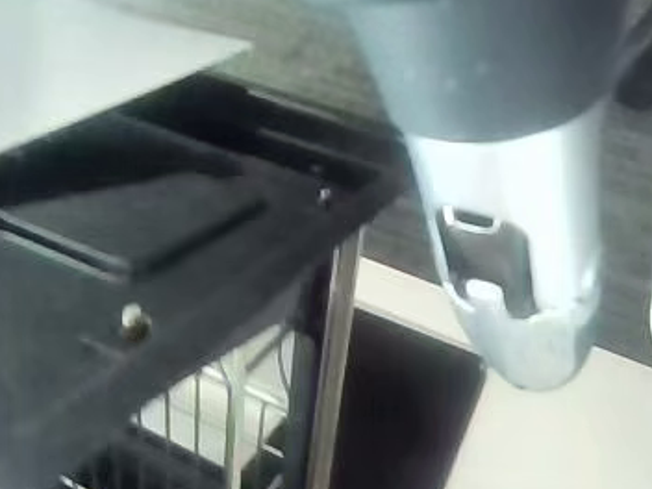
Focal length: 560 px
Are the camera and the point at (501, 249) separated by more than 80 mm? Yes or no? Yes
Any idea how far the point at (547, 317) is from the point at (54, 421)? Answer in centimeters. Around 12 cm
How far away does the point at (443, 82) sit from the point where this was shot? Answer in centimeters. Around 9 cm
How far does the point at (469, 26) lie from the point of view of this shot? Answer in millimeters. Around 77 mm
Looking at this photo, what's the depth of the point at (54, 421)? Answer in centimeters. Around 15 cm
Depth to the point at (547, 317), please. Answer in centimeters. Around 12 cm
